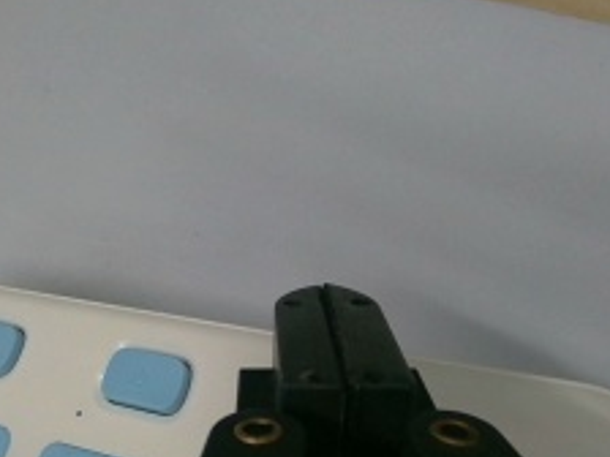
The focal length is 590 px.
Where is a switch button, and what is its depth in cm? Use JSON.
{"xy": [145, 379], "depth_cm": 11.8}
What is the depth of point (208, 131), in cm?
18.1
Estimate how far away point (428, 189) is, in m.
0.15
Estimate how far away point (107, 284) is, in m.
0.17
